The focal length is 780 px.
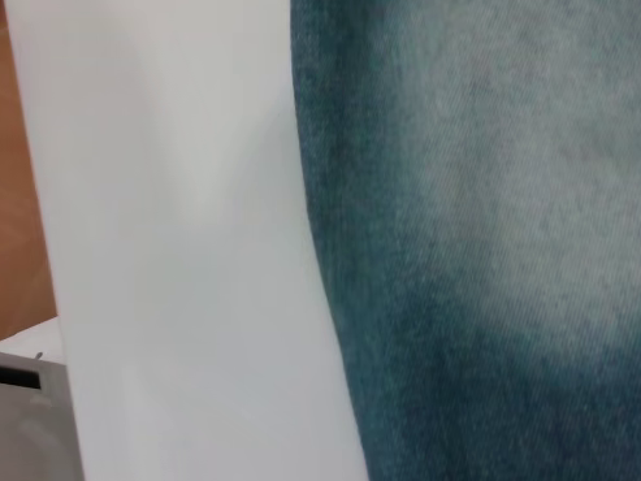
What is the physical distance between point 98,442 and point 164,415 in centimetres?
2.5

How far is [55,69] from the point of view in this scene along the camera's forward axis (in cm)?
30.3

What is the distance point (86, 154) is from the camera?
28.8 centimetres

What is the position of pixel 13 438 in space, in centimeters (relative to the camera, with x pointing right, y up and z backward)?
(-23.5, -15.2, -60.0)

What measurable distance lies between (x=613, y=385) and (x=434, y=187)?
7.6cm

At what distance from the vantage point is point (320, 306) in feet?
0.805

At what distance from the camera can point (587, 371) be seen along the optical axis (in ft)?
0.711

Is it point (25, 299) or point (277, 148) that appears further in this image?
point (25, 299)

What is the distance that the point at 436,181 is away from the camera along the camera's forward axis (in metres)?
0.243

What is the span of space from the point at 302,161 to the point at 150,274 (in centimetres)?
6.5

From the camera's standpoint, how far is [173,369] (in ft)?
0.837

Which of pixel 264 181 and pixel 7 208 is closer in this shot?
pixel 264 181

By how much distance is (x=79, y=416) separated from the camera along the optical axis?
0.261 meters

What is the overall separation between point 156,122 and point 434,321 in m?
0.124

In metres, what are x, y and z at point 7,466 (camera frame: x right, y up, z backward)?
(-0.232, -0.167, -0.580)

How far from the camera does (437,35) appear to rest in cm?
25.6

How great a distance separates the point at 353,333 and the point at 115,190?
10.4cm

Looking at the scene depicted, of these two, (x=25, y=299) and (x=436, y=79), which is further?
(x=25, y=299)

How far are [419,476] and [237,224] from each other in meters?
0.099

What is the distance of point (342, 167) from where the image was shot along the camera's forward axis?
0.254 m

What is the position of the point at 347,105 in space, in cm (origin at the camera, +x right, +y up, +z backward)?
(0.9, 4.4, -25.8)
